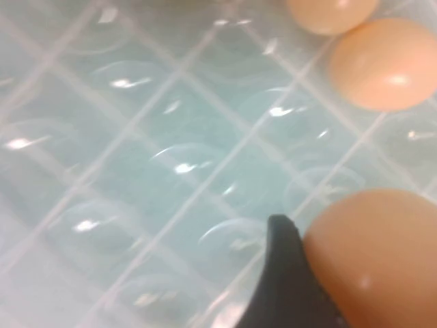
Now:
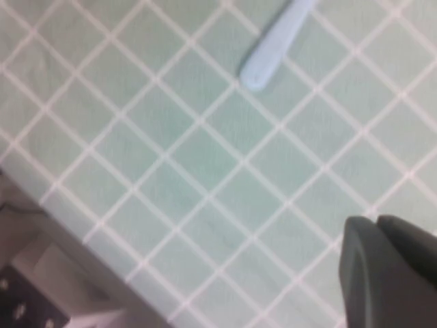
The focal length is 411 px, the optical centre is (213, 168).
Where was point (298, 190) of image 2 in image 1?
out of view
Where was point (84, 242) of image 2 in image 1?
out of view
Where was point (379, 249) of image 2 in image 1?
on the gripper
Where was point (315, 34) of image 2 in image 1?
out of view
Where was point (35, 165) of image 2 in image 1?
out of view
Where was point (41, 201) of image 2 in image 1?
out of view
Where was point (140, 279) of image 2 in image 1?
out of view
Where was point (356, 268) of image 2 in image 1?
on the gripper
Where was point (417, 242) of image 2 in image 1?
on the gripper
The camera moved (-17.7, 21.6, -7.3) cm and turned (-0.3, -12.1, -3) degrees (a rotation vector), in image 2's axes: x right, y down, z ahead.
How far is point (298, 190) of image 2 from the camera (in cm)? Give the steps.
In image 1: out of view, so can't triangulate
Depth ≈ 32.1 cm
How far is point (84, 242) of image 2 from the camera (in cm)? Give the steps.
In image 1: out of view, so can't triangulate
Depth ≈ 34.0 cm
